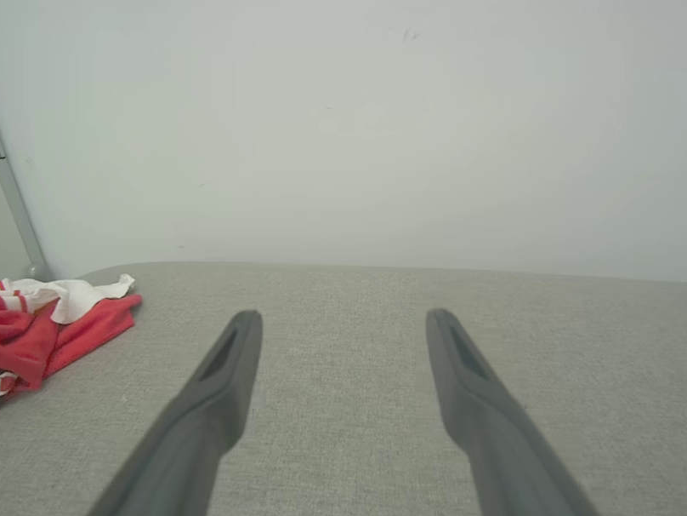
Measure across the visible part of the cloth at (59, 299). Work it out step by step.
True size ≈ 3.7 cm
Edge pixels: (59, 280), (61, 323)
Size in pixels = sqrt((61 - 59)^2 + (323 - 280)^2) = 43 px
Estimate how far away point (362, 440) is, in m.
0.260
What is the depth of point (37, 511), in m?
0.221
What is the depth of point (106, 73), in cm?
61.4
